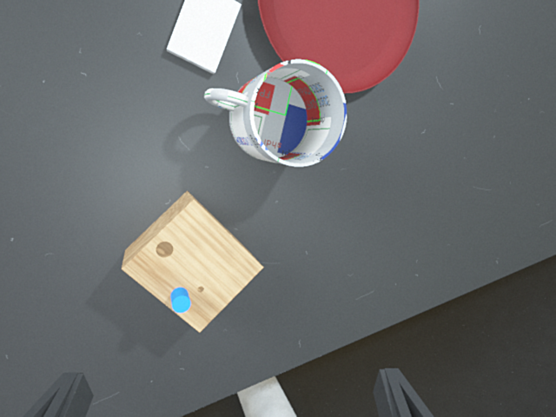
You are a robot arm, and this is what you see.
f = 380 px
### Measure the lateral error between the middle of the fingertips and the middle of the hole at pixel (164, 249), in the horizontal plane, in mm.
24 mm

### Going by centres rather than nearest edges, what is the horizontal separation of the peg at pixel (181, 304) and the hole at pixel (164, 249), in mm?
46 mm

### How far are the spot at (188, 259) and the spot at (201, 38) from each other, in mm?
211 mm

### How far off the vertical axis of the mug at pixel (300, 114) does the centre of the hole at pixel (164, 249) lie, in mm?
167 mm

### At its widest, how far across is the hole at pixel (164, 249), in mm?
15 mm

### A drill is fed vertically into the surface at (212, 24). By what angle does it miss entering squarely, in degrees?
0°

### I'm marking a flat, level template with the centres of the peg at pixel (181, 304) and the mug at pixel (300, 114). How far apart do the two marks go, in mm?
195 mm

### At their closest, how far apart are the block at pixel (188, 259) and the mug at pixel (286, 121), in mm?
72 mm

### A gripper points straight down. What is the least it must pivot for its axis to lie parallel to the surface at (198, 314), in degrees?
90°

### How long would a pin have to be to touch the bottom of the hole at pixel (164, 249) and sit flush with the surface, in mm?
11 mm

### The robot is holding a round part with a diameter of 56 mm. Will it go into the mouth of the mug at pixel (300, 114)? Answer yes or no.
yes

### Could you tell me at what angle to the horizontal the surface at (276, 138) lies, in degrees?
0°

